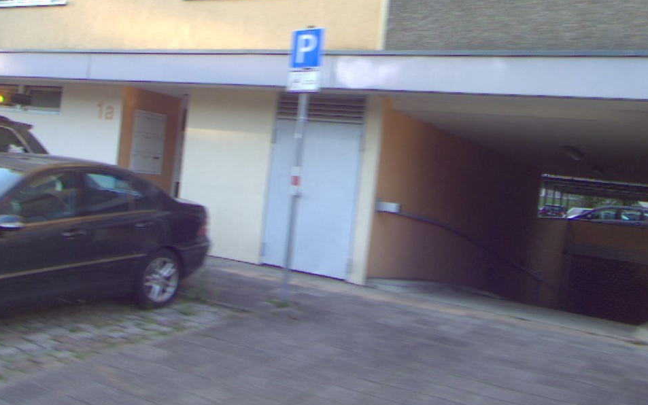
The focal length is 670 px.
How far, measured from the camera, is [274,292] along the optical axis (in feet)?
26.2

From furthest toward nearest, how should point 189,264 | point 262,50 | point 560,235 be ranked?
point 560,235
point 262,50
point 189,264

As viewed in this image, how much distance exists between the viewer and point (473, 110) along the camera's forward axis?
8.82 m

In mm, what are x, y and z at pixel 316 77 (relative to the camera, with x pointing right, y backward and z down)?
(-87, -7160, -1287)

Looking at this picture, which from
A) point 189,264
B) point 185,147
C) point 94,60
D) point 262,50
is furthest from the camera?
point 185,147

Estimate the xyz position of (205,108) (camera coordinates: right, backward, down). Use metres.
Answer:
(-1.87, -10.39, -1.41)

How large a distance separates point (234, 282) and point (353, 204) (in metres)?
1.98

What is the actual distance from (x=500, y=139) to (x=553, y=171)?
8.22 m

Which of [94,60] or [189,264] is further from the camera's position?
[94,60]

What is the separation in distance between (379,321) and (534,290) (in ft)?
47.1

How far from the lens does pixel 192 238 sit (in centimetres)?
720

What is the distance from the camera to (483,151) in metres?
13.7

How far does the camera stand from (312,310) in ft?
23.7

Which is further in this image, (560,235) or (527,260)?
(560,235)

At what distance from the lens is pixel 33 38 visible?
1211 cm

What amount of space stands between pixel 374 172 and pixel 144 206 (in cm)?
355

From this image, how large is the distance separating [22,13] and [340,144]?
713 centimetres

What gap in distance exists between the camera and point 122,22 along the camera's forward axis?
11075 mm

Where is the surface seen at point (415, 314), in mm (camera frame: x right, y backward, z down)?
(1010, -7650, 1211)

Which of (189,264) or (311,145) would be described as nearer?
(189,264)

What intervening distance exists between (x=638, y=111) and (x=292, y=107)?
4415 millimetres

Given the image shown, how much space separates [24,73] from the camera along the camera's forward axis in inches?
440

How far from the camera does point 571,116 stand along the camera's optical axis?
8.28m
